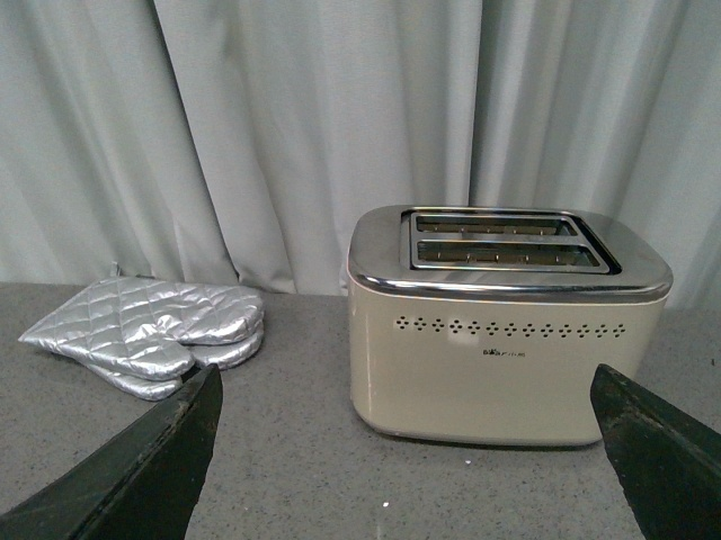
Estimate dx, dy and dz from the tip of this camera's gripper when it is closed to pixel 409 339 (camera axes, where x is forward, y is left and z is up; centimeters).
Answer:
(24.7, -2.9, -2.7)

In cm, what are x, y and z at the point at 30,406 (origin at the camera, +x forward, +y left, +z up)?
(46.0, 34.2, -13.6)

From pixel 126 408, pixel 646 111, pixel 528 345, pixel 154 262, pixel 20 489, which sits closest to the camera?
pixel 528 345

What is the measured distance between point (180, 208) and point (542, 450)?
0.493m

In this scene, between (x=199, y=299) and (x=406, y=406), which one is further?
(x=199, y=299)

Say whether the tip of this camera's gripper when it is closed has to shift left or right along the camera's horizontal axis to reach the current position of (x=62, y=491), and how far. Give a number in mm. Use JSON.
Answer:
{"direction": "left", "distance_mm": 50}

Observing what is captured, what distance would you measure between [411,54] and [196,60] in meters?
0.228

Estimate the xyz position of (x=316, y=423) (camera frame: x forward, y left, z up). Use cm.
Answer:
(43.9, 4.4, -14.5)

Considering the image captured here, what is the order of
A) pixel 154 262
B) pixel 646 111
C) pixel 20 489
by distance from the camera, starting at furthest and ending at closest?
pixel 154 262
pixel 646 111
pixel 20 489

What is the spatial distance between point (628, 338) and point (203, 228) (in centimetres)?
48.8

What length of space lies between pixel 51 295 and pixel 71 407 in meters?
0.254

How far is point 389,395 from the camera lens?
1.267 ft

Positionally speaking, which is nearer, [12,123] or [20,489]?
[20,489]

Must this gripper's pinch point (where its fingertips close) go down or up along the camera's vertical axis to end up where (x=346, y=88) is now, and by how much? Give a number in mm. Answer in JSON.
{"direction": "up", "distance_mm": 223}

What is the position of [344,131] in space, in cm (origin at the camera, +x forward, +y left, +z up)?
(50.3, 1.9, 16.2)

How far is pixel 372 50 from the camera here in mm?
459

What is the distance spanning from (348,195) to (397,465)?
12.17 inches

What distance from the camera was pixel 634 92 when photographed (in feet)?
1.615

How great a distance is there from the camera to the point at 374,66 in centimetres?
46.8

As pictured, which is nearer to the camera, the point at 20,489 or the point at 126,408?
the point at 20,489

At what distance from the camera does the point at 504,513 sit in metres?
0.359

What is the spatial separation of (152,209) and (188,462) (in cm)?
57.7

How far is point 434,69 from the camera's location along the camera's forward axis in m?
0.494

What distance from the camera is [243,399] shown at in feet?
1.532

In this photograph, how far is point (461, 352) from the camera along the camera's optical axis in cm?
34.8

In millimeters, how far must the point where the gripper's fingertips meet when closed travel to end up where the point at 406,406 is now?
306

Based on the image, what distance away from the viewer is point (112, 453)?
0.231 ft
